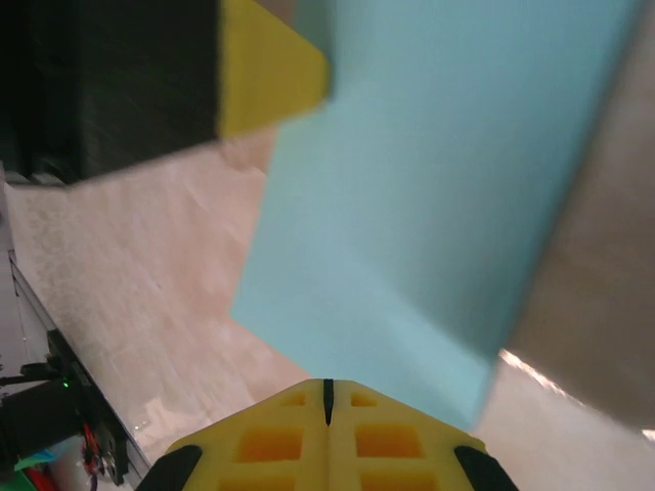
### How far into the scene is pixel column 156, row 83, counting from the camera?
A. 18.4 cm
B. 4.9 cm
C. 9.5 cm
C

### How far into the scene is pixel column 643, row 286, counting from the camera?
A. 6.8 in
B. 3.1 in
B

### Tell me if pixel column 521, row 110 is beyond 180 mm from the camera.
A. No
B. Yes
A

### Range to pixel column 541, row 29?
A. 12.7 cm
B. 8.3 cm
B

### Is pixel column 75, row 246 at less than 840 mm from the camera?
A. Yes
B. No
A

